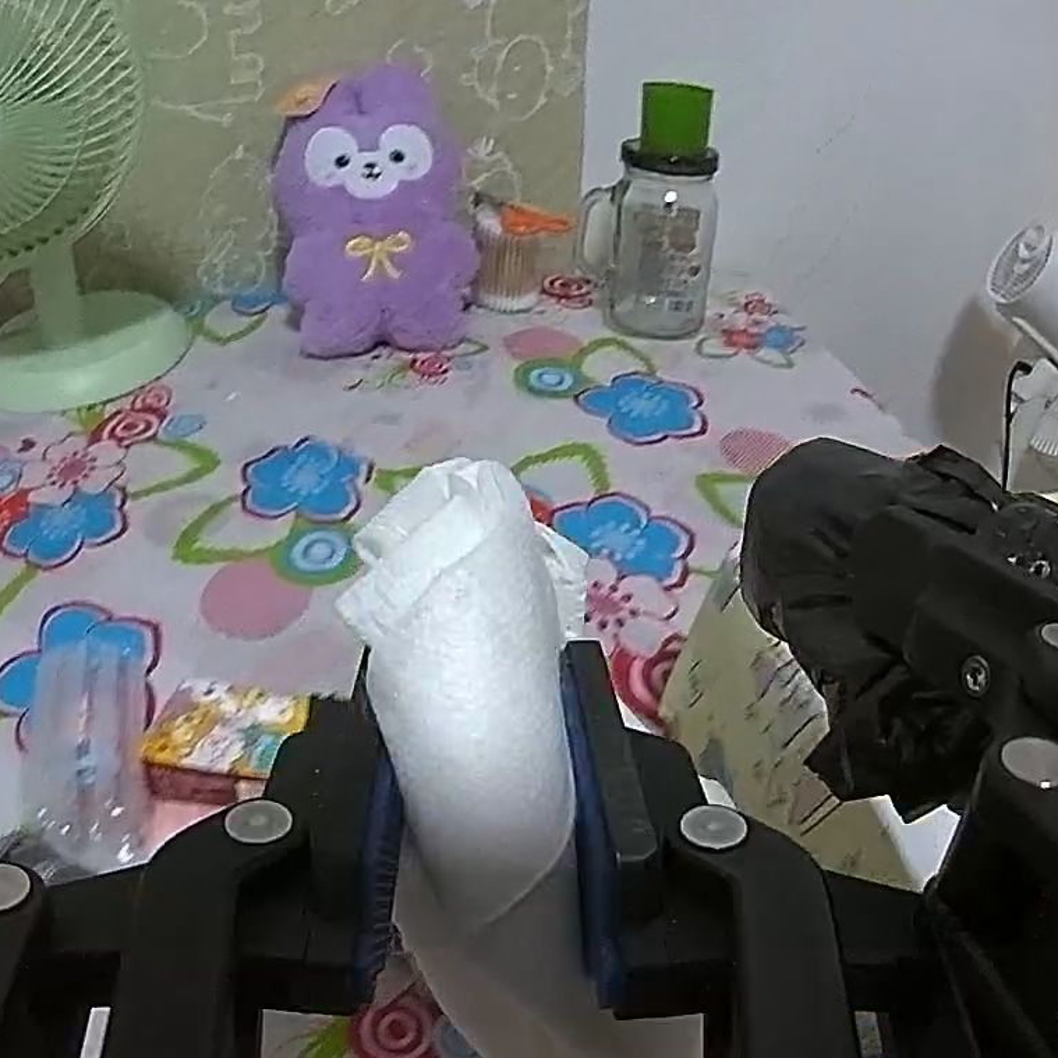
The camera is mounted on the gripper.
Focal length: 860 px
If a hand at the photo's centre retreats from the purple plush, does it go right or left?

Right

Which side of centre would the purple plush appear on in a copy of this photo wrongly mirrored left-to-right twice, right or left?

Left

